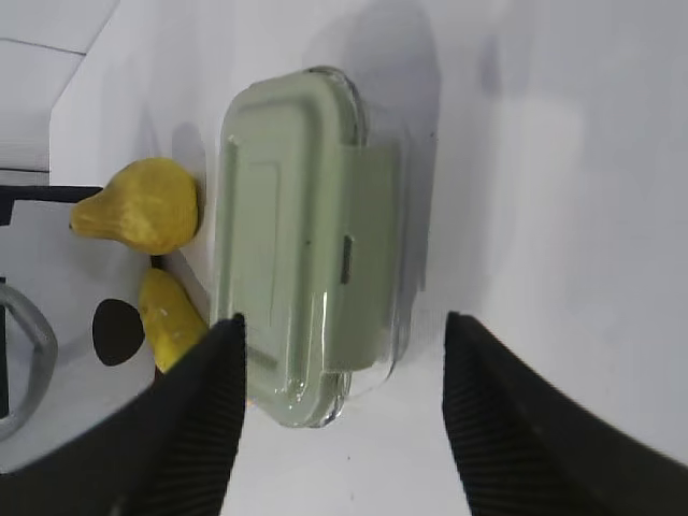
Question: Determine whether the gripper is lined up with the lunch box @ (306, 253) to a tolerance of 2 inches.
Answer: Yes.

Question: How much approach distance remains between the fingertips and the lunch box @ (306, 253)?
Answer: About 83 millimeters, forward only.

